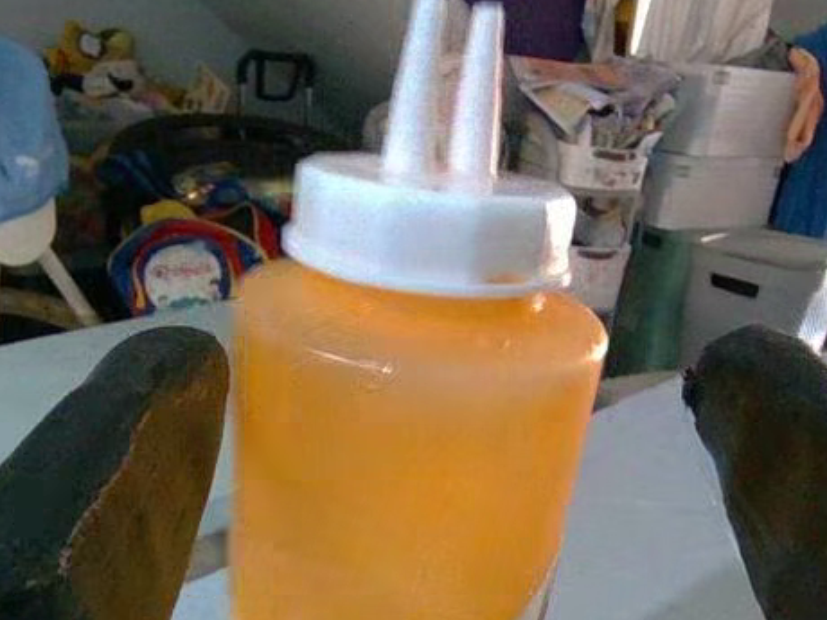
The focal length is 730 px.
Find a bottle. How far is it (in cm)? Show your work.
Location: (401, 500)
Opposite edges: (237, 377), (598, 384)
Size in pixels = √((598 − 237)² + (384 − 377)²) = 361 px
Real size ≈ 4.9 cm
Depth = focal length × real size / size in pixels = 730 × 4.9 / 361 = 9.9 cm
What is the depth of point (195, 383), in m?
0.085
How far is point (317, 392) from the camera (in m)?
0.089
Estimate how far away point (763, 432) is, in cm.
8.5
